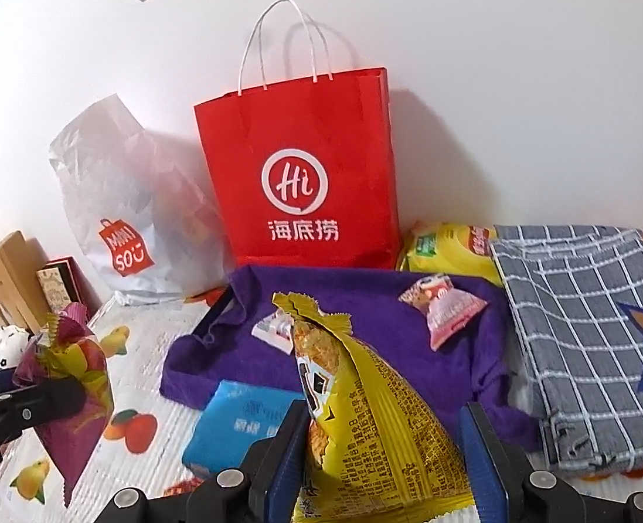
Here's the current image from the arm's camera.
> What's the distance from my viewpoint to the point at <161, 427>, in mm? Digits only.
332
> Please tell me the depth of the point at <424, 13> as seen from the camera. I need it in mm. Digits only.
370
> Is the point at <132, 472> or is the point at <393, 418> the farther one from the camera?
point at <132, 472>
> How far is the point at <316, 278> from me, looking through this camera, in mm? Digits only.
476
